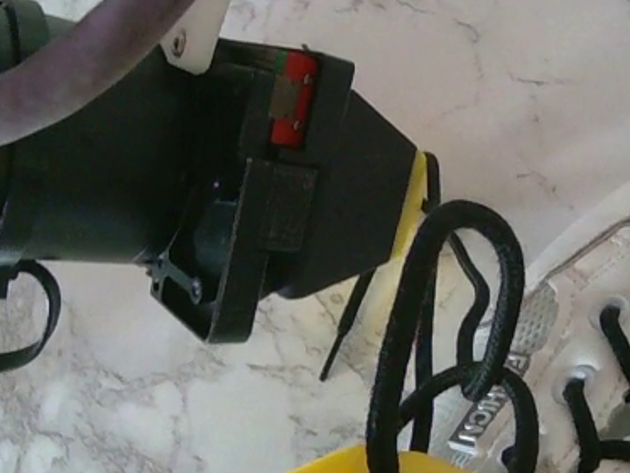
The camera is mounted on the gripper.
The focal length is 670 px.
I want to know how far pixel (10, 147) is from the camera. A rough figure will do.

About 13 centimeters.

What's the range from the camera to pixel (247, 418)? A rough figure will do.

About 24 centimeters.

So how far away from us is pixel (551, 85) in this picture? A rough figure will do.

About 23 centimeters.

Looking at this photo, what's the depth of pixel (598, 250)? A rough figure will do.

About 20 centimeters.

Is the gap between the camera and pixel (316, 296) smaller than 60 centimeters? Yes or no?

Yes.

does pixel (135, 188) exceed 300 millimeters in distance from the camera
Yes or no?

No.

